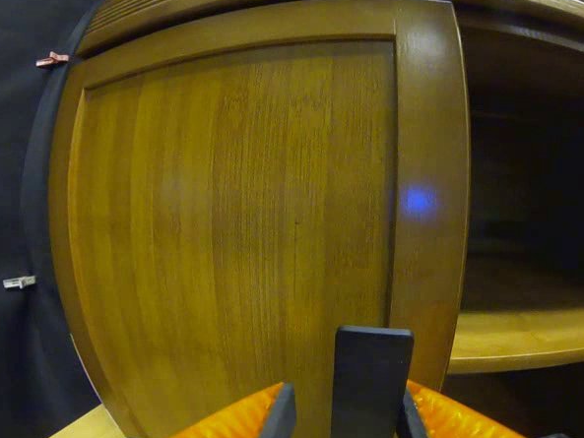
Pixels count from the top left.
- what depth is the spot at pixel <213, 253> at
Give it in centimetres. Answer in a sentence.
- In camera coordinates, the spot at pixel <213, 253> has a depth of 16.8 cm.
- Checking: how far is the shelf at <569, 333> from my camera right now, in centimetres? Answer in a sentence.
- The image puts the shelf at <569, 333> at a depth of 14.3 cm.
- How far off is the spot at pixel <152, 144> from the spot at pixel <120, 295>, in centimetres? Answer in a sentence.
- The direct distance between the spot at pixel <120, 295> and the spot at pixel <152, 144> works out to 11.7 cm.
